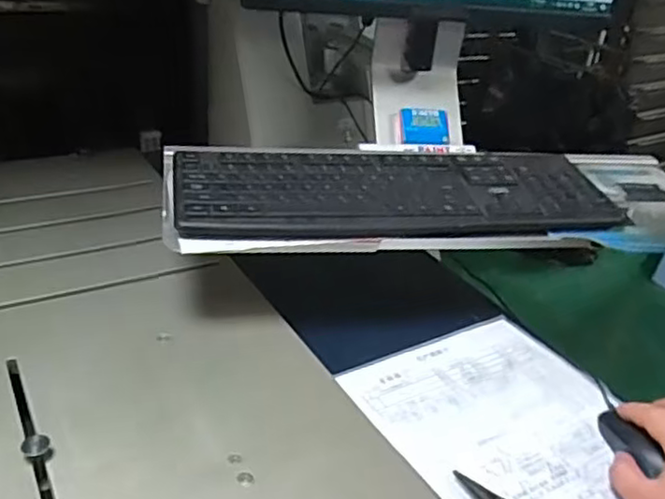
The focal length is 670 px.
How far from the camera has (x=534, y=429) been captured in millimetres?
565

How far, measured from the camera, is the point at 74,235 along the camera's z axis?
0.796 meters

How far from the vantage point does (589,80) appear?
8.671 feet

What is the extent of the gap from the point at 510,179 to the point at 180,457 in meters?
0.440

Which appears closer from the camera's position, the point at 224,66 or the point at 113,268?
the point at 113,268

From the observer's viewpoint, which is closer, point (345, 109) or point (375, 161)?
point (375, 161)

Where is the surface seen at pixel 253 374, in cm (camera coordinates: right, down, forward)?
(-6.6, 10.4, 56.2)

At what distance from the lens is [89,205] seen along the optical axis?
0.850 meters

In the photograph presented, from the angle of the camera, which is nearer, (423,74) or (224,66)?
(423,74)

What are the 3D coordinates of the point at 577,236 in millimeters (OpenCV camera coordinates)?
(238, -13, 652)

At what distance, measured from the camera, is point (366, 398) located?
22.72 inches

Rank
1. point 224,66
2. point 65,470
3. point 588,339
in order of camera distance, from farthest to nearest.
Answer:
point 588,339 > point 224,66 > point 65,470

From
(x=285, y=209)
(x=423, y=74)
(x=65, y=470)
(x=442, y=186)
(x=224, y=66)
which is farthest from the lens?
(x=224, y=66)

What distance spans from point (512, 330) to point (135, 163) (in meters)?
0.594

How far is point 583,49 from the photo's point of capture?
104.22 inches

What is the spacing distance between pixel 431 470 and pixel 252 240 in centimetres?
24.4

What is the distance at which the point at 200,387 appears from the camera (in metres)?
0.544

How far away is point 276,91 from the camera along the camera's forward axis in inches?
36.80

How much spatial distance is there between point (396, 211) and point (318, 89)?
42.7 cm

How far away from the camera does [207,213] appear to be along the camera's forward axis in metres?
0.592

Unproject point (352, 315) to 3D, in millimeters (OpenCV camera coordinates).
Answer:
(23, 77, 781)

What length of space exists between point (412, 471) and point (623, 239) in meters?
0.341

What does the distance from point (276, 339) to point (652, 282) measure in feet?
7.560
